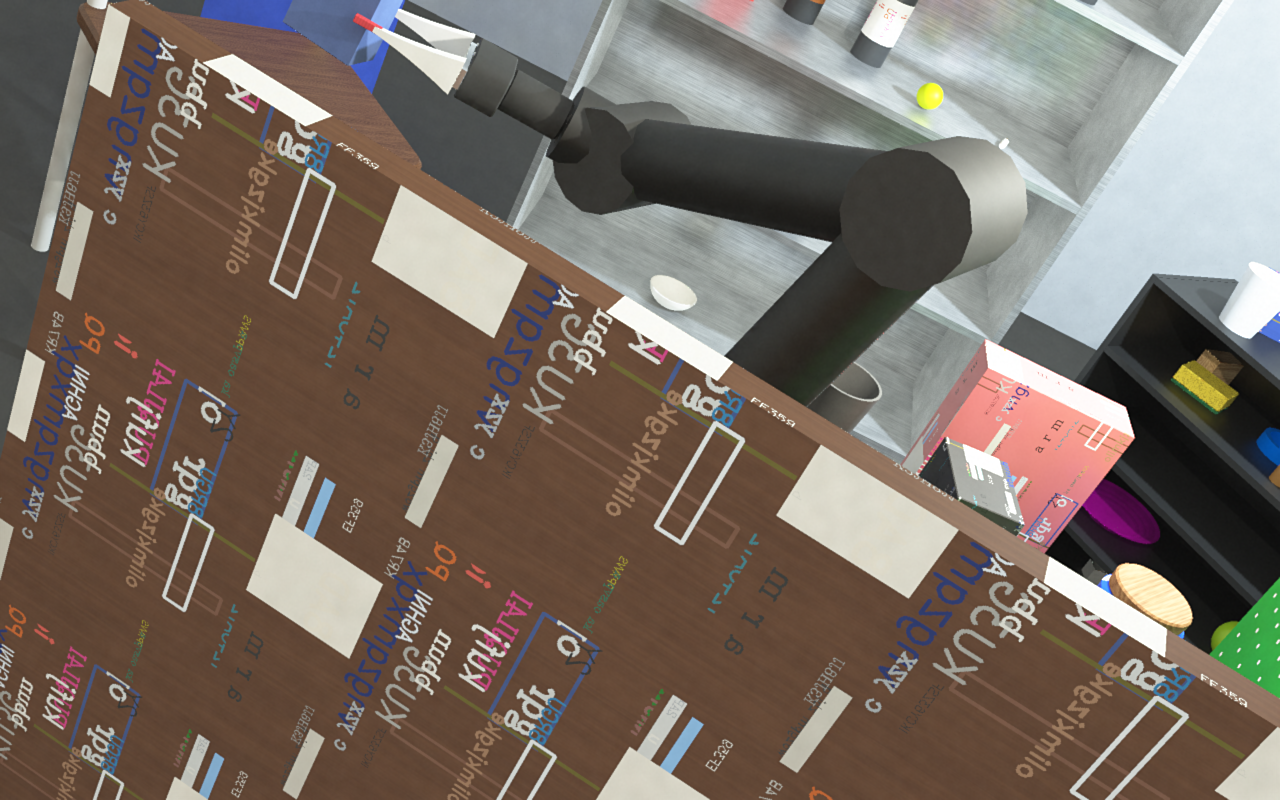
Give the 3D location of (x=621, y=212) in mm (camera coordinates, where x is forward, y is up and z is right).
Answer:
(2706, 362, -36)

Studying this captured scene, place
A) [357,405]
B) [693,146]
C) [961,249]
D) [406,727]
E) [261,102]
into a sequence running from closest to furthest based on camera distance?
[261,102] < [357,405] < [406,727] < [961,249] < [693,146]

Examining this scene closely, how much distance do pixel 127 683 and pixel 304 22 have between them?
760 millimetres

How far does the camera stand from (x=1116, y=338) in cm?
244.0

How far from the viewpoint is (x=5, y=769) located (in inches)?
31.19

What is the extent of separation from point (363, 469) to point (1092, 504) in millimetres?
2215

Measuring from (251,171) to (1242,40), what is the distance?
11.925 feet

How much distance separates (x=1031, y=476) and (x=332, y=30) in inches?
31.50

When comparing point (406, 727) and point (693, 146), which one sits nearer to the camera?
point (406, 727)

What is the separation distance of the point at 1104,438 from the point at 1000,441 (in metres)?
0.098

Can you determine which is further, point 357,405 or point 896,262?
point 896,262

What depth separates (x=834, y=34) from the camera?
2429 mm

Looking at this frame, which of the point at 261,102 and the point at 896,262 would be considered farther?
the point at 896,262

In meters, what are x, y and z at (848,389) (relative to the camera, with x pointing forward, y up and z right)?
(1.507, 0.011, 0.224)

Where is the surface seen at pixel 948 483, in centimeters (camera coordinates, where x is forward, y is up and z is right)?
(122.8, -7.3, 27.0)

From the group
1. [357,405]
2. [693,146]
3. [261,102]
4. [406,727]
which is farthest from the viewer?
[693,146]

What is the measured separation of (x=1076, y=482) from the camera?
1.395m

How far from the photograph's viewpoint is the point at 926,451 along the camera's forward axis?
4.647ft

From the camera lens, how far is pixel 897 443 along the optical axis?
2530 millimetres

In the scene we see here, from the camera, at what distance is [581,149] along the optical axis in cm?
134.3

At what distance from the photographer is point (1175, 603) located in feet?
4.290

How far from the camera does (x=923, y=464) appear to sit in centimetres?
141.1

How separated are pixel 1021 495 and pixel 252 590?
0.936 metres
